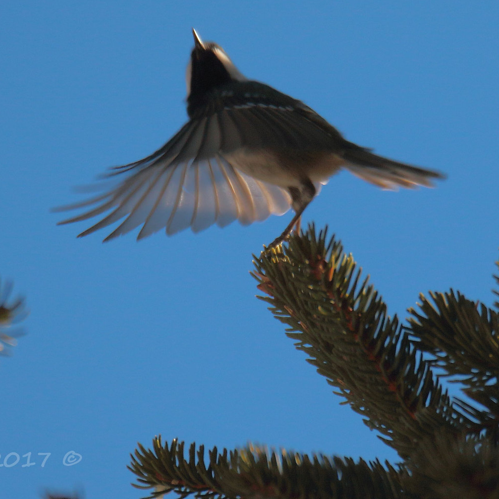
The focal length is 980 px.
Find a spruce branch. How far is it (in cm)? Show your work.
Pixel: (352, 338)
Endpoints: (279, 249), (427, 431)
Apparent size = √((427 - 279)² + (431 - 249)²) = 235 px
True size ≈ 8.5 cm
Depth = focal length × true size / apparent size = 980 × 8.5 / 235 = 35.4 cm
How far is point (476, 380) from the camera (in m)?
0.334
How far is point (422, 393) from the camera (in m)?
0.342
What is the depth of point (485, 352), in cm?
33.1
